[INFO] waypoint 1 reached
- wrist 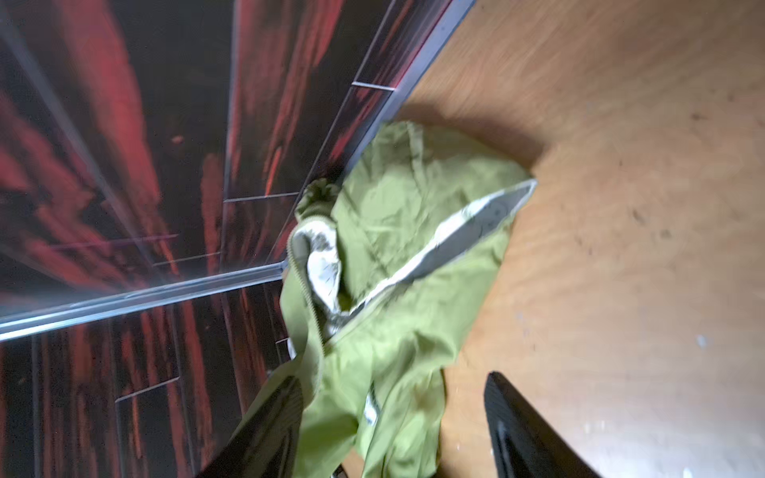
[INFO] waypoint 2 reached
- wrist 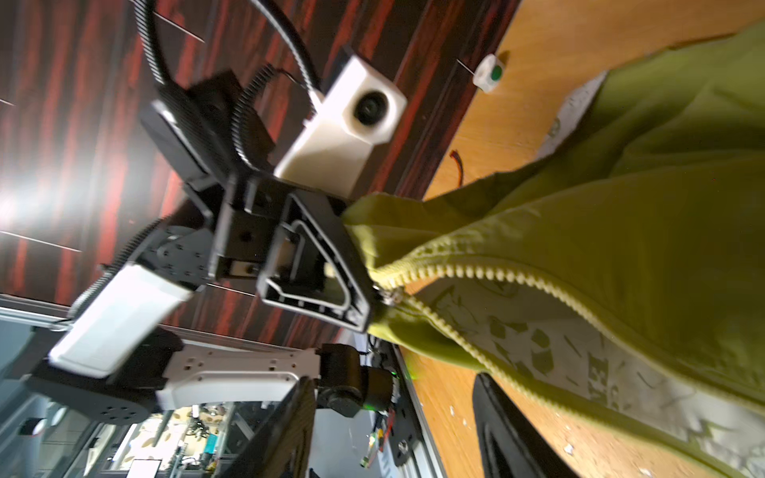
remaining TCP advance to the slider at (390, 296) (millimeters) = 30
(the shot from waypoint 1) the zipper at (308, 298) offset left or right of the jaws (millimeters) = left 109
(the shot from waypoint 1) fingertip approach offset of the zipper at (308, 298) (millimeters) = 230
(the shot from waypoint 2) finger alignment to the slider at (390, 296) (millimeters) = right 2, up 15
